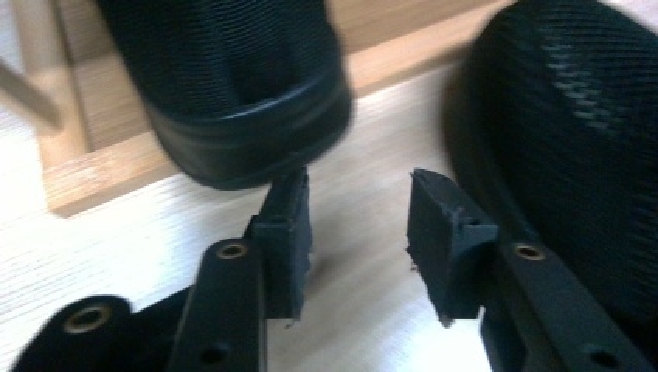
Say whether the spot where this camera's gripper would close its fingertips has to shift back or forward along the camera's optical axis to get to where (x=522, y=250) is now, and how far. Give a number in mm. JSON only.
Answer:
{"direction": "back", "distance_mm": 40}

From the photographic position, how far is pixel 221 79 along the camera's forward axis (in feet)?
0.31

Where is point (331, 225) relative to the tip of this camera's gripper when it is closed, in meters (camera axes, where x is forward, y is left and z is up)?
(0.035, 0.009, -0.011)

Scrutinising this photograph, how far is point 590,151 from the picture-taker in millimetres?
104

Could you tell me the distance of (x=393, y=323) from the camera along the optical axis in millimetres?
132

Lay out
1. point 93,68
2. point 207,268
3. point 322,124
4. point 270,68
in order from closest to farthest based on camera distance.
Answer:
point 207,268, point 270,68, point 322,124, point 93,68

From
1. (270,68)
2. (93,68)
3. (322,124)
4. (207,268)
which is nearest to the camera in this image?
(207,268)

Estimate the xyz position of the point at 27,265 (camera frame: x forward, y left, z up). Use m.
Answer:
(0.138, 0.124, -0.033)

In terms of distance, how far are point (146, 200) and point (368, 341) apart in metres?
0.11

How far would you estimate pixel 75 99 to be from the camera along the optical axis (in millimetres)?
160

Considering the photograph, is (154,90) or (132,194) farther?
(132,194)

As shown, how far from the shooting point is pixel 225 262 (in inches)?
2.69

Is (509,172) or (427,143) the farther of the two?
(427,143)

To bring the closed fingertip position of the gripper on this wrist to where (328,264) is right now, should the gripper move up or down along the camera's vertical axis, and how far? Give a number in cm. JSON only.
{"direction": "down", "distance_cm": 2.6}

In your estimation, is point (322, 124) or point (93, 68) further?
point (93, 68)

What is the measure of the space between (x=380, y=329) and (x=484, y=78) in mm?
108

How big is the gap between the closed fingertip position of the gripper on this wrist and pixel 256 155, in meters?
0.04

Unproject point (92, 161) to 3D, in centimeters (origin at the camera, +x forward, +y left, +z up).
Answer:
(14.6, 10.3, 1.0)

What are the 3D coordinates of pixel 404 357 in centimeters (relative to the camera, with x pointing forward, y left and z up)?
(12.8, -2.9, -6.6)

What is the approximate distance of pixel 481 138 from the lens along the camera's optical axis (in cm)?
13.4

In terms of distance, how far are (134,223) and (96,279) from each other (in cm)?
2.6

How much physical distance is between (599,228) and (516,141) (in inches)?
1.49

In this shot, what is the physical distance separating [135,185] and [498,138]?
0.501ft

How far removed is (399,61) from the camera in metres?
0.17

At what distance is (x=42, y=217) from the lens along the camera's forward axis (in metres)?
0.14

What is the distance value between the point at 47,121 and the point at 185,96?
95mm

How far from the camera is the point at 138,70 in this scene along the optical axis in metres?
0.10
